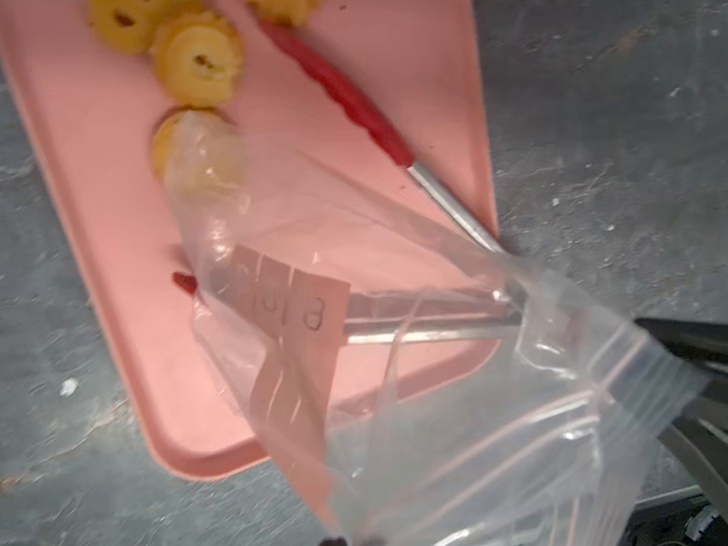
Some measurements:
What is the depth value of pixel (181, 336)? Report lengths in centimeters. 25.2 cm.
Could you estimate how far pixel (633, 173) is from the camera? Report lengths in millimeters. 346 mm.
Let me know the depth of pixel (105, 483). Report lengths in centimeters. 25.4 cm.
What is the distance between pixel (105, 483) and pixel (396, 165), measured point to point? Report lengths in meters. 0.224 m.
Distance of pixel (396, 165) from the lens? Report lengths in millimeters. 274 mm.
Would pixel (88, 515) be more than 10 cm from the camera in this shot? Yes.
